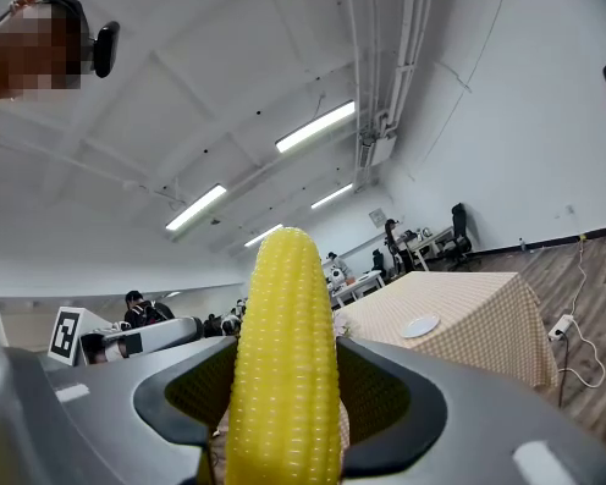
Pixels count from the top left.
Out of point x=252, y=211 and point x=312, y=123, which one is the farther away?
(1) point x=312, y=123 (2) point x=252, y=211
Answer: 2
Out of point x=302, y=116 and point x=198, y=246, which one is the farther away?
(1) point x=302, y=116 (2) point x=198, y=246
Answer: 2
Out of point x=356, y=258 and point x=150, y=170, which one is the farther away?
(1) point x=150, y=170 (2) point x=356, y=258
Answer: 2
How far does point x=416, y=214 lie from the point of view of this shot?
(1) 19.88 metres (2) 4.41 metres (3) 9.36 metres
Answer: 2
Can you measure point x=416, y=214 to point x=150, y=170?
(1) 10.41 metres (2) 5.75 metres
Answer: 2
